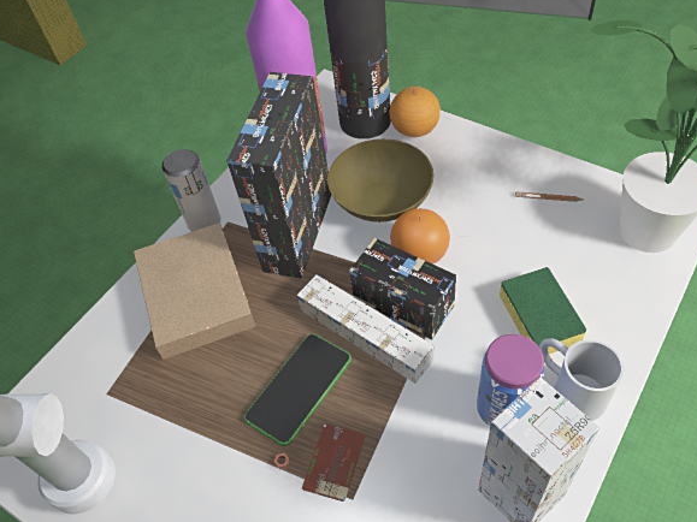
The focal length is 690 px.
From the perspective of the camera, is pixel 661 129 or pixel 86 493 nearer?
pixel 86 493

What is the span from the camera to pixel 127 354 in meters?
0.945

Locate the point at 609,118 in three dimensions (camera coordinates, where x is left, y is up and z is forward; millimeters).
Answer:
(-797, 435, 2095)

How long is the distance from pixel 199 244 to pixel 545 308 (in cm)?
49.2

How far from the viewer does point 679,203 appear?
0.885 meters

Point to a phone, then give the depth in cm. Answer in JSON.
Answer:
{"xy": [297, 390], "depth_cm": 88.0}

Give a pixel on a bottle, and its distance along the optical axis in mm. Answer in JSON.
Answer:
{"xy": [358, 46], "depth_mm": 1008}

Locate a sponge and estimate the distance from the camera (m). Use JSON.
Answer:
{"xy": [542, 308], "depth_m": 0.890}

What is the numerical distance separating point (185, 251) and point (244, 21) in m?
1.791

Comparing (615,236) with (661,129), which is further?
(615,236)

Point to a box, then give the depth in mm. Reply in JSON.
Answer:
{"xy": [282, 173], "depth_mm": 842}

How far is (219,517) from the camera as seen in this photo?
31.54 inches

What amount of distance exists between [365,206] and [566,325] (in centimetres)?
35.5

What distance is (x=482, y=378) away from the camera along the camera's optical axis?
0.776 meters

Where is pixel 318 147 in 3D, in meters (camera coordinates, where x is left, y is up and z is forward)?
(0.042, 0.160, 0.974)

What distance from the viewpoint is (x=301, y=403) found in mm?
868

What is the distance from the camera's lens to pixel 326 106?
1211 mm

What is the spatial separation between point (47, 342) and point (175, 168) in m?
1.043

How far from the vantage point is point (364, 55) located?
1.022 m

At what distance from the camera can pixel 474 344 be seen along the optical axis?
905 millimetres
